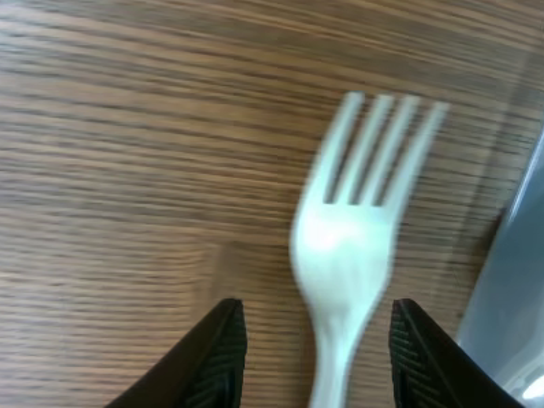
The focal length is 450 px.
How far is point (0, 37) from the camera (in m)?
0.090
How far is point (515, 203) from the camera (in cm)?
12.5
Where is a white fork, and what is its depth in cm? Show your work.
Pixel: (346, 218)
Opposite edges: (292, 226), (391, 260)
Size in pixels = √((391 - 292)² + (260 - 226)²) = 105 px
Actual size ≈ 2.9 cm
Distance = focal length × actual size / size in pixels = 450 × 2.9 / 105 = 12.4 cm
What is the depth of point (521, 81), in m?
0.117
